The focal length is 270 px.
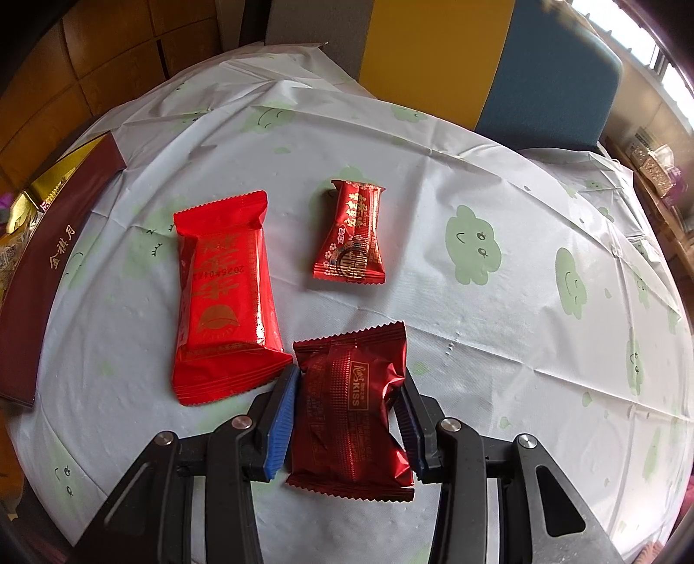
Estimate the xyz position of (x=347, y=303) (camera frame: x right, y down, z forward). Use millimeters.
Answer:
(1, 0, 139)

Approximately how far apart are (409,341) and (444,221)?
9.2 centimetres

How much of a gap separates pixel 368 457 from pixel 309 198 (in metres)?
0.155

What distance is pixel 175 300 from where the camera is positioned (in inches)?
5.13

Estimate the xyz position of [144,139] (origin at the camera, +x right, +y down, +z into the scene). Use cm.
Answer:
(-25.0, -20.5, 21.2)

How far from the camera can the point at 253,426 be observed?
7.5 cm

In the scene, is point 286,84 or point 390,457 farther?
point 286,84

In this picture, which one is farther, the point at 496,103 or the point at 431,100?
the point at 431,100

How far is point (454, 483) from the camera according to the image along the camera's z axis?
52 mm

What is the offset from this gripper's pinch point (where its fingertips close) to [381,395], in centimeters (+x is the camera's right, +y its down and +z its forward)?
(1.2, -0.3, -3.5)

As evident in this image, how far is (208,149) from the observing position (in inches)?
7.38

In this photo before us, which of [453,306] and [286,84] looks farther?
[286,84]

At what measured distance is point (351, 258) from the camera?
0.458 ft

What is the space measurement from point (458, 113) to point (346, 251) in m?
0.742

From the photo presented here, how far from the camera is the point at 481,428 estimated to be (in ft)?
0.377

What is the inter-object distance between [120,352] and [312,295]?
122 mm

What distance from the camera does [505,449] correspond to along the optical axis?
67 millimetres

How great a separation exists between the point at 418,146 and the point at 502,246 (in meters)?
0.116

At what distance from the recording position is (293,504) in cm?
9.5

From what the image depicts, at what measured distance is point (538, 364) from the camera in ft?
0.429

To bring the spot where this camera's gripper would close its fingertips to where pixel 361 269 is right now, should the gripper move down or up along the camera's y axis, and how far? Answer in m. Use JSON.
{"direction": "up", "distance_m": 0.054}

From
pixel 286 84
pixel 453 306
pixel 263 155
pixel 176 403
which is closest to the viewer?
pixel 176 403

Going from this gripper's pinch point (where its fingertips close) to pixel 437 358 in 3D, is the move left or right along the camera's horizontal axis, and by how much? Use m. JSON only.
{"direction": "right", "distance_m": 0.046}

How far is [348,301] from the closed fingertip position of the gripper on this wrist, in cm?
3.9

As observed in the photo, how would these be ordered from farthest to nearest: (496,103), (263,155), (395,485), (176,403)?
1. (496,103)
2. (263,155)
3. (176,403)
4. (395,485)

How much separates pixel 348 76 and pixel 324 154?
2.010 ft

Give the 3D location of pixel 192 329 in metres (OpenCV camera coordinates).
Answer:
(-0.071, 0.012, 0.110)
